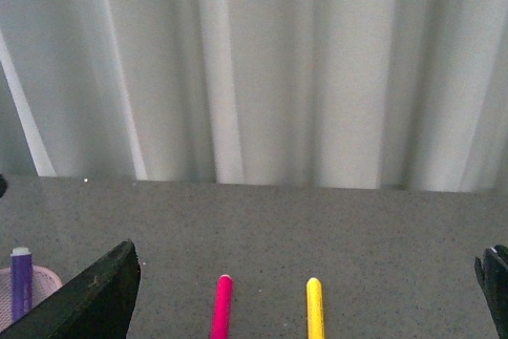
(1) In standard image coordinates, is the x value of the purple pen near (22, 265) less than half the image width?
Solution: yes
(2) When the purple pen near (22, 265) is dragged toward the photo's centre, which side of it leads, left or right?
Solution: right
